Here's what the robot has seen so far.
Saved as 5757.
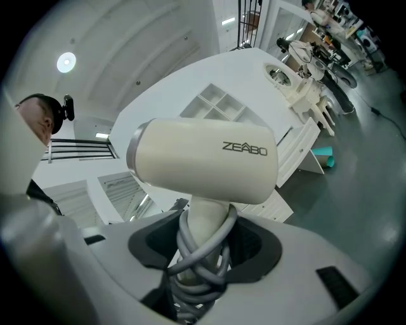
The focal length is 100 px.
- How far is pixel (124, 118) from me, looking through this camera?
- I'd say 1.81 meters.
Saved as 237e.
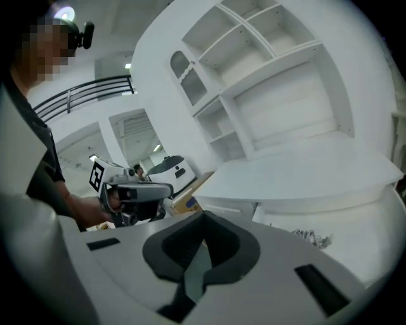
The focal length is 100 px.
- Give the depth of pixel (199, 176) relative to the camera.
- Approximately 1.50 meters.
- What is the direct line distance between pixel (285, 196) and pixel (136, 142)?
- It comes to 4.00 meters.
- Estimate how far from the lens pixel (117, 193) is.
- 0.14 meters.
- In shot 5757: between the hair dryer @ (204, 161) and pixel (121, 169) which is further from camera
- Pixel (121, 169), I'd say.
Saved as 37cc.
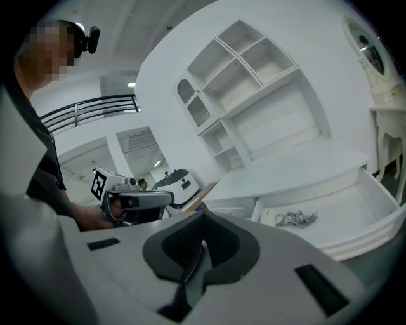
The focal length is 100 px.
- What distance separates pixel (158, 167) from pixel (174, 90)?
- My estimate is 5.34 meters.
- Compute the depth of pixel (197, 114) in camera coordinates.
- Depth: 0.86 meters.
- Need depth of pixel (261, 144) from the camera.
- The camera is 0.84 meters from pixel (261, 144).
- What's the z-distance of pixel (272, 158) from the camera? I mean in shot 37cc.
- 0.72 meters.
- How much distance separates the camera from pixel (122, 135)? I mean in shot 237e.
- 2.17 meters from the camera.
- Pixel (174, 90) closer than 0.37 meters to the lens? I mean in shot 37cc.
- nope
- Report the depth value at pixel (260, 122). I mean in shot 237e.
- Approximately 0.67 meters.
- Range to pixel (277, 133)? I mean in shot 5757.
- Roughly 0.93 meters.
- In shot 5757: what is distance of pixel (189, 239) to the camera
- Its depth is about 0.07 meters.
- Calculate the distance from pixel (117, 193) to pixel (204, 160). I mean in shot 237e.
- ~1.13 meters
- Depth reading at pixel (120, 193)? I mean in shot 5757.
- The camera is 2.11 meters from pixel (120, 193).
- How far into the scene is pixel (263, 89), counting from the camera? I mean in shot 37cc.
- Close to 0.51 meters.
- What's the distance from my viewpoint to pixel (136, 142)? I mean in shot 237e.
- I'd say 3.03 meters.
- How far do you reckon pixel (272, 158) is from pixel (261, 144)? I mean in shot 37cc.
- Somewhere around 0.18 meters.
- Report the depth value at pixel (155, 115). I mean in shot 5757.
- That's 1.63 meters.
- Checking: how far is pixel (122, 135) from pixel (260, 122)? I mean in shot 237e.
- Roughly 3.16 meters.
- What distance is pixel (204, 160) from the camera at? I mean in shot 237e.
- 1.25 meters from the camera.
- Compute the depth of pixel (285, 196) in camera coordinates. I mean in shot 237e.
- Somewhere near 0.26 meters.
